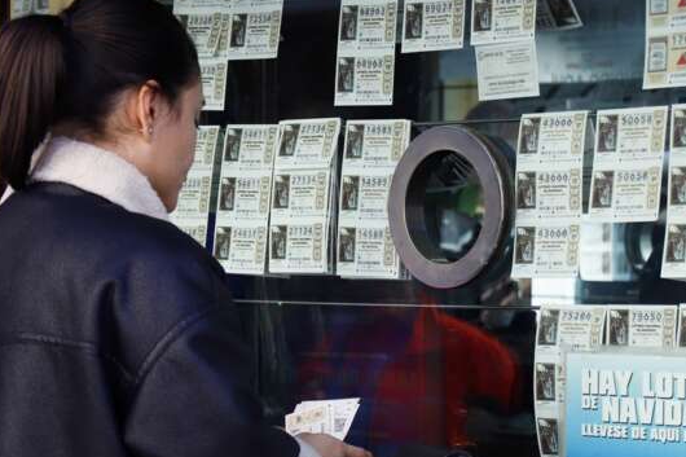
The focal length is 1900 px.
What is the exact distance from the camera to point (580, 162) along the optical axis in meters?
3.93

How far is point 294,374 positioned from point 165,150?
54.0 inches

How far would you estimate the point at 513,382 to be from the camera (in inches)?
157

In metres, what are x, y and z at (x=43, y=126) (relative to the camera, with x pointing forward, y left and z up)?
(3.00, 0.47, 0.16)

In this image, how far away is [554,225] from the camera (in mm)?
3952

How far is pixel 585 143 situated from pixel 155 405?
4.68 feet

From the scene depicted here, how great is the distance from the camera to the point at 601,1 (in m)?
3.91

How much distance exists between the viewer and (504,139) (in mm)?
4038

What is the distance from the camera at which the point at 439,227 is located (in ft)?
13.6

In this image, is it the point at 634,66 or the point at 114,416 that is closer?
the point at 114,416

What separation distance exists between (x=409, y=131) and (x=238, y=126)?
18.9 inches

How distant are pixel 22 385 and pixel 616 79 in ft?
5.09

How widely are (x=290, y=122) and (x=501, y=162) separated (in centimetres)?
60

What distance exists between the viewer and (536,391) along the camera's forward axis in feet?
12.9

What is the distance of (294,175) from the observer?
4.38m

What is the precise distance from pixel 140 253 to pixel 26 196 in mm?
251

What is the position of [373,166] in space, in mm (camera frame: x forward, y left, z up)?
(4247, -68, 139)

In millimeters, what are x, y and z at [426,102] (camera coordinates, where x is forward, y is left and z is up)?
(4182, -184, 277)

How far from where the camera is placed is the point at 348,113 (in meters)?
4.30

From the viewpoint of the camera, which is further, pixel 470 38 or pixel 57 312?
pixel 470 38

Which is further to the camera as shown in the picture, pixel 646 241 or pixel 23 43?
pixel 646 241
